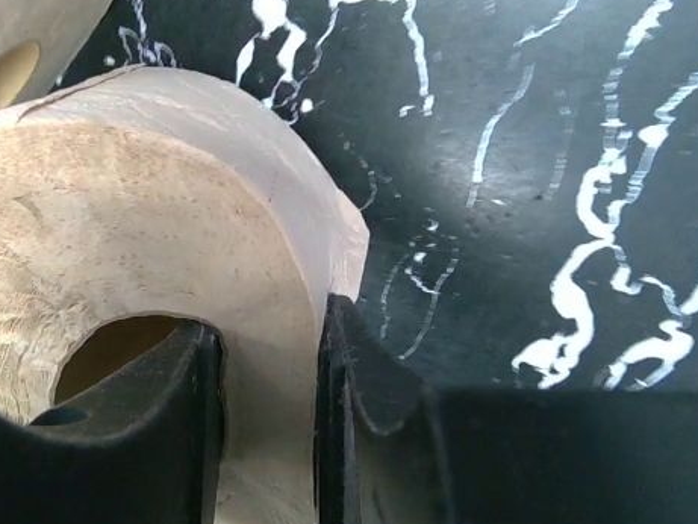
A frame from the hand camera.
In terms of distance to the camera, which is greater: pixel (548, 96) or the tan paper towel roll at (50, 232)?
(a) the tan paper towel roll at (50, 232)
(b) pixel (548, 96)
(b)
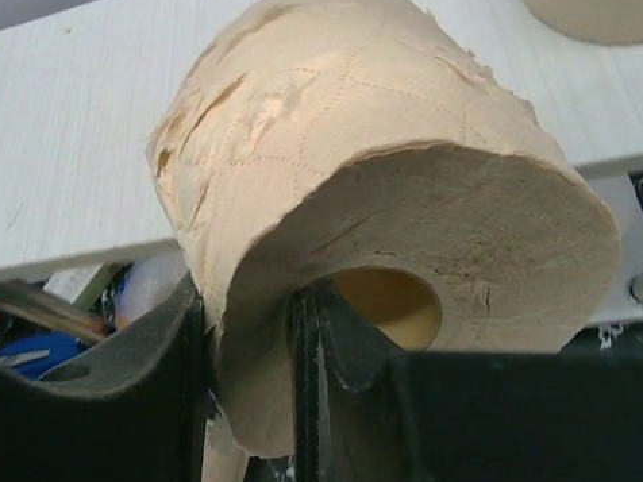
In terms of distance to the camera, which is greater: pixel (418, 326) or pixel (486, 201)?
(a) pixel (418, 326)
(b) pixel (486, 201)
(a)
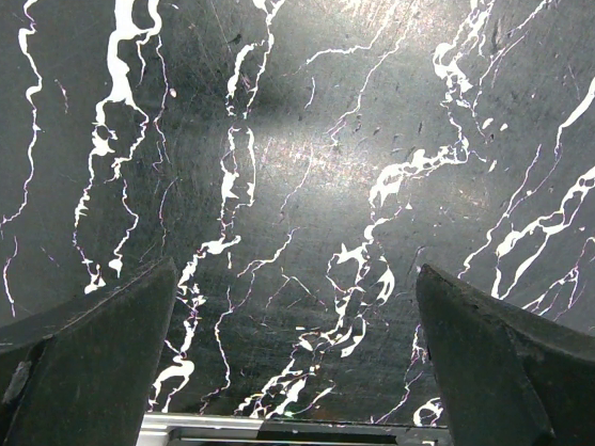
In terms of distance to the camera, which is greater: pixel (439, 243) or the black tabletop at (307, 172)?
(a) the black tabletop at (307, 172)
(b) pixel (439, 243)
(b)
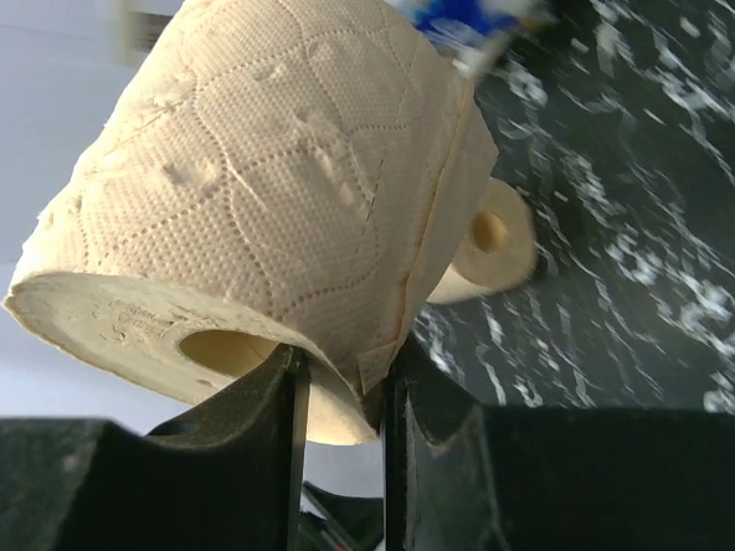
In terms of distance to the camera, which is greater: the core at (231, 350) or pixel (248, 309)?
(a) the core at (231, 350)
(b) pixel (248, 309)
(a)
